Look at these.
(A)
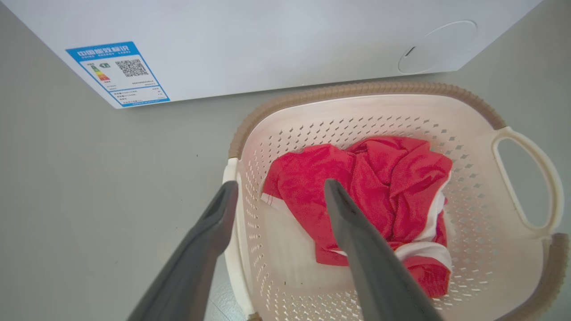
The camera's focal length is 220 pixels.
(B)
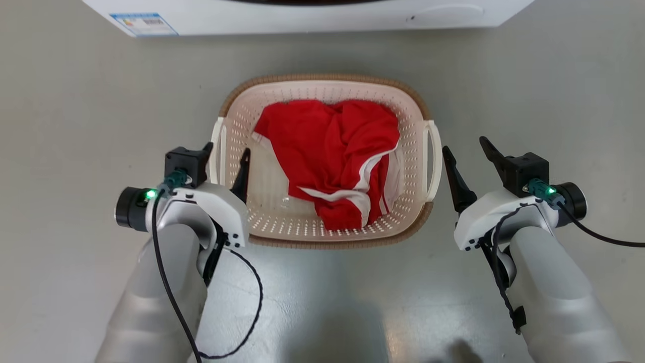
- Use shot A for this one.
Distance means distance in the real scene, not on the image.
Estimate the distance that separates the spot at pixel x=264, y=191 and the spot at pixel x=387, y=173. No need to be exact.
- 15 cm.
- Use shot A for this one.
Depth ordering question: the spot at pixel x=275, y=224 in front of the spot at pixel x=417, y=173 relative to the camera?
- No.
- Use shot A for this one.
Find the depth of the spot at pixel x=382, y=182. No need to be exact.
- 26 cm.
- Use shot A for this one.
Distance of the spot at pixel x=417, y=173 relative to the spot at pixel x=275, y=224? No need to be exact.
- 18 cm.
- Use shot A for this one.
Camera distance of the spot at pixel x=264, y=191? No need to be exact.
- 29 cm.
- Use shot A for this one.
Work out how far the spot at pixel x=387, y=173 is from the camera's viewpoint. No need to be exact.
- 25 cm.
